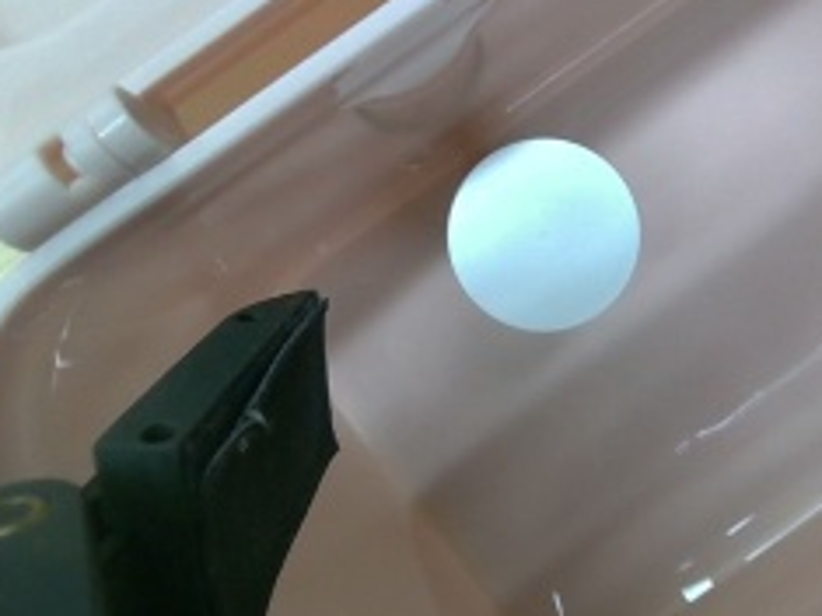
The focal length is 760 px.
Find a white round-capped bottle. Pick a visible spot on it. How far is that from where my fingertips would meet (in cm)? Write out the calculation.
Where the fingertips would meet: pixel (586, 337), depth ≈ 11.4 cm
White round-capped bottle: pixel (543, 232), depth ≈ 15.6 cm
Forward = object depth - fingertip depth = 15.6 - 11.4 = 4.2 cm
Right of the fingertips ≈ -0.5 cm
Down from the fingertips ≈ -1.9 cm
Distance = √(forward² + right² + down²) = √(4.2² + (-0.5)² + (-1.9)²) = 4.6 cm
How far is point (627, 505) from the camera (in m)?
0.221
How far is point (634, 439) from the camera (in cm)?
22.0
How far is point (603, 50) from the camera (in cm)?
20.8
